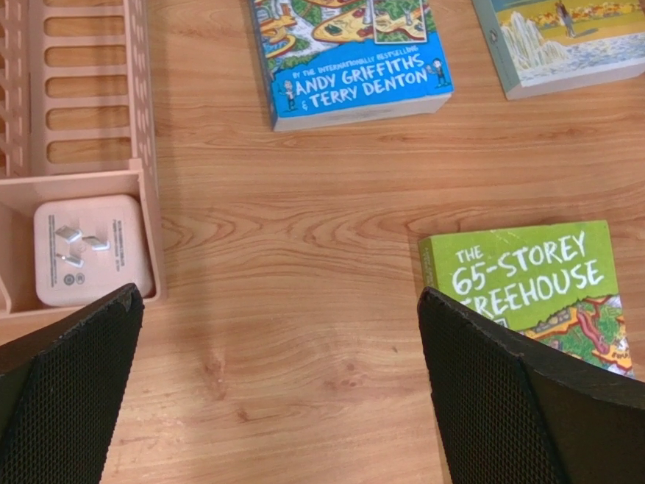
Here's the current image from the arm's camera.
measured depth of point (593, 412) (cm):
6.9
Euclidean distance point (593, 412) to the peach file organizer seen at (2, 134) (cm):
30.9
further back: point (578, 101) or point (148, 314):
point (578, 101)
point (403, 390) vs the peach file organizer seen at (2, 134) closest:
peach file organizer seen at (2, 134)
